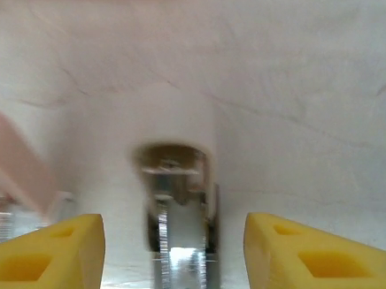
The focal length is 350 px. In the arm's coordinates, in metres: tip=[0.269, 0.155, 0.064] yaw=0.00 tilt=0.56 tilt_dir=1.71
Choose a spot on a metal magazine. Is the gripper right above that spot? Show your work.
Metal magazine: at (177, 233)
Spot straight below the gripper: (179, 210)
Offset right in the picture ≈ -0.001 m
Offset up in the picture ≈ -0.009 m
Picture right, in the arm's axes = (cos(yaw), sin(yaw)) = (cos(0.00), sin(0.00)) = (1.000, 0.000)
Picture up, in the arm's axes = (-sin(yaw), cos(yaw)) = (0.000, 1.000)
Move = offset right · picture right + offset up · picture up = -0.001 · (1.000, 0.000) + (-0.009) · (0.000, 1.000) = (-0.001, -0.009) m
Goal = tip + move = (0.269, 0.155) + (-0.001, -0.009) = (0.268, 0.146) m
Distance to move = √((-0.001)² + (-0.009)²) = 0.009 m
Lined up (within 0.02 m)? 0.009 < 0.02, so yes
